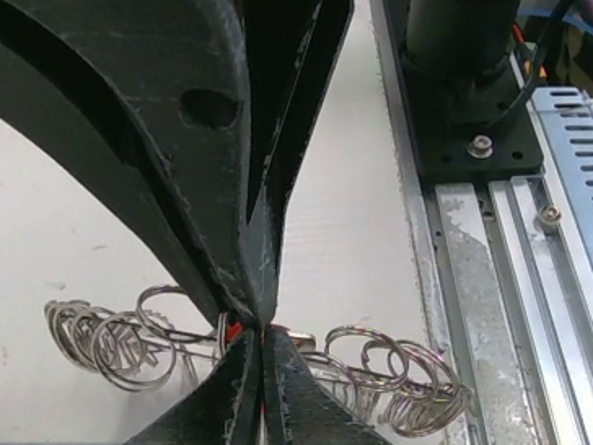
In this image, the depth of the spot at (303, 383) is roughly 11 cm.
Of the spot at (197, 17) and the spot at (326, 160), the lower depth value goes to the spot at (197, 17).
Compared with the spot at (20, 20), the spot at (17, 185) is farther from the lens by 30 cm.
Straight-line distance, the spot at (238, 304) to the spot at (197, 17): 8 cm.
